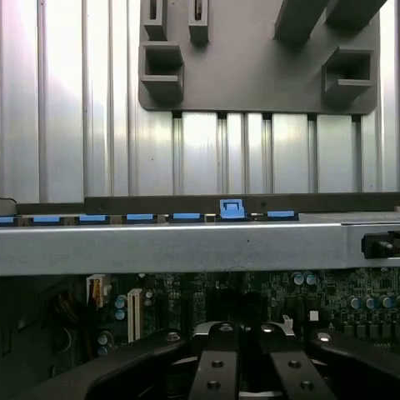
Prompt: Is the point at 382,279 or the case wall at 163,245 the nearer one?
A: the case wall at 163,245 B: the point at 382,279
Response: A: the case wall at 163,245

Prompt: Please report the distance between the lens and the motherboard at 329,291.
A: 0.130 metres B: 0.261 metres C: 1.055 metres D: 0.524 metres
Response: B: 0.261 metres

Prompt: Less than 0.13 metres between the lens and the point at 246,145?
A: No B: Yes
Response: A: No

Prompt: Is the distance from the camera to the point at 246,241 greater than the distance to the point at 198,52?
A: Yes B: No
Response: B: No

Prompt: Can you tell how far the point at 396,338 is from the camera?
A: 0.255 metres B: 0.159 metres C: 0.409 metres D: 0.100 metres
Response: A: 0.255 metres

